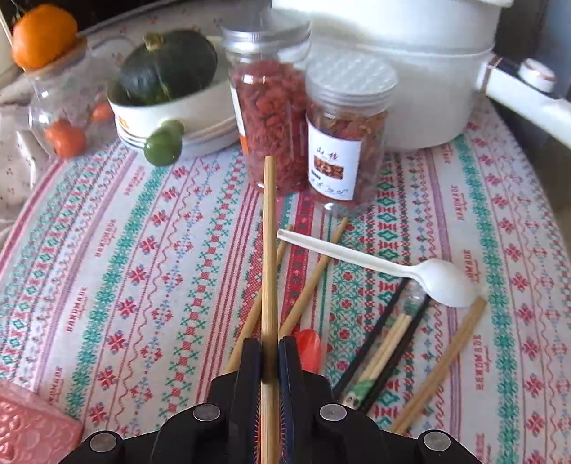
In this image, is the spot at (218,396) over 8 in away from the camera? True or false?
false
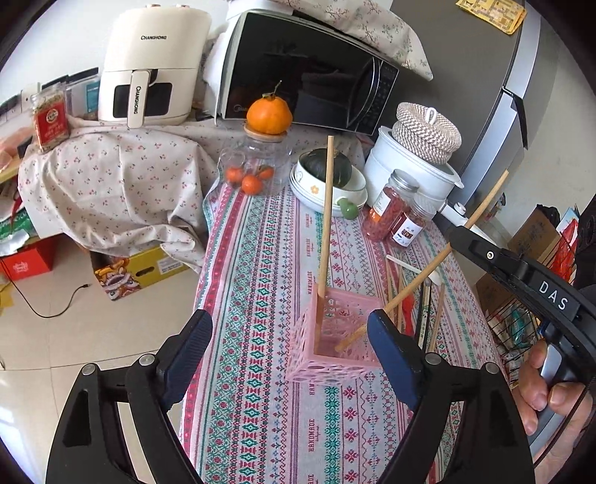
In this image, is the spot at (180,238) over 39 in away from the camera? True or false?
false
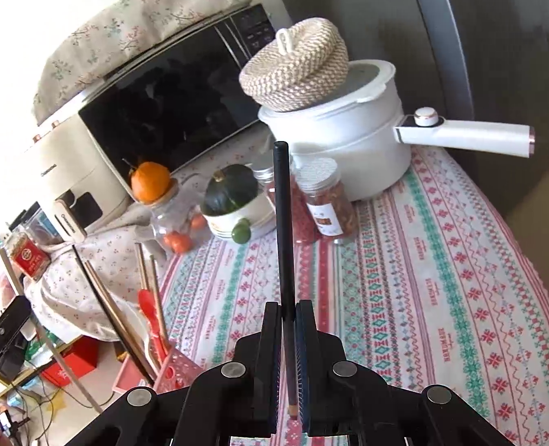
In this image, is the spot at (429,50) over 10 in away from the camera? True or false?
true
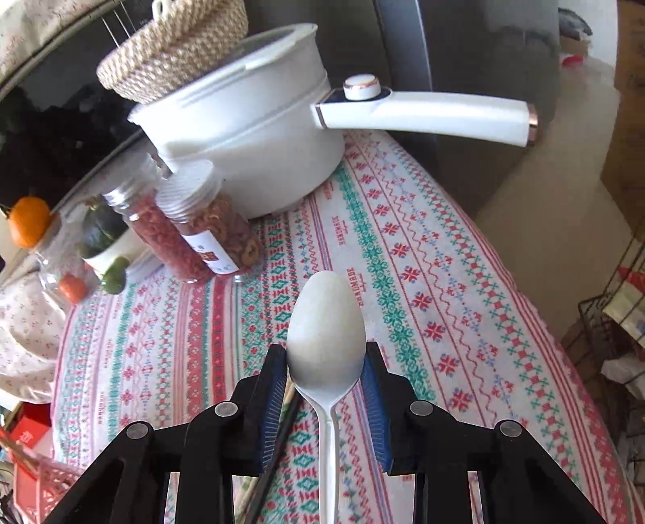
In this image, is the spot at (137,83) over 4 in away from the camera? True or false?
true
